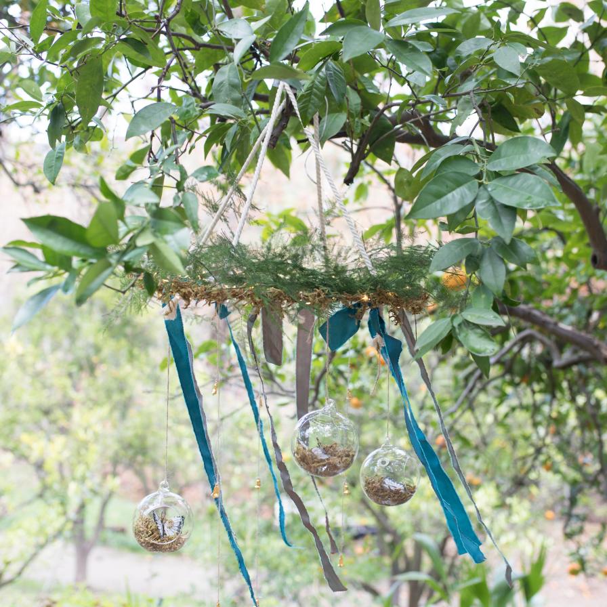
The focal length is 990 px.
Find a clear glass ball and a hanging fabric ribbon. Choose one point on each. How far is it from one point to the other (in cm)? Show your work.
Clear glass ball: pixel (324, 442), depth ~ 136.3 cm
Hanging fabric ribbon: pixel (287, 480), depth ~ 143.7 cm
Gap across the image ~ 8.5 cm
Depth gap = 143.7 - 136.3 = 7.4 cm
Straight-line distance = sqrt(gap across the image**2 + depth gap**2) = sqrt(8.5**2 + 7.4**2) = 11.3 cm
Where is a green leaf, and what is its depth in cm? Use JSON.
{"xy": [62, 236], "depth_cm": 97.3}
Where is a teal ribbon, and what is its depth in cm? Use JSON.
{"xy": [416, 436], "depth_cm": 138.4}
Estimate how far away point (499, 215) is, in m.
1.125
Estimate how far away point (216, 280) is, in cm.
124.0
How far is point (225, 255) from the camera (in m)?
1.243
